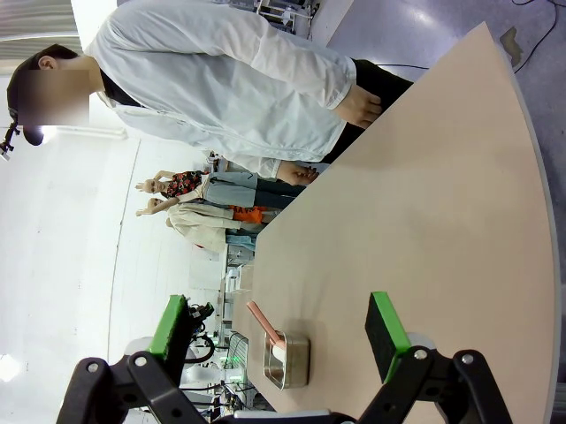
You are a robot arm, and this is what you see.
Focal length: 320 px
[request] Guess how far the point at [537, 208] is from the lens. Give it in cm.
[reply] 21.0
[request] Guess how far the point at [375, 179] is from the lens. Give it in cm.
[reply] 48.7
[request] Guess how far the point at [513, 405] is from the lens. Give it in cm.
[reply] 18.7
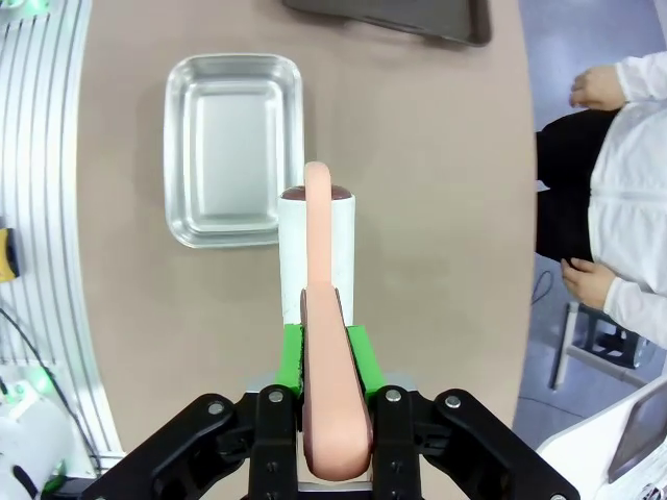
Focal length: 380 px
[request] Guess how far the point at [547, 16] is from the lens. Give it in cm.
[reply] 141.4
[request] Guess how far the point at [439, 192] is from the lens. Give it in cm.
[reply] 45.2
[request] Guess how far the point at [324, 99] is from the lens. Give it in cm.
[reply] 40.0
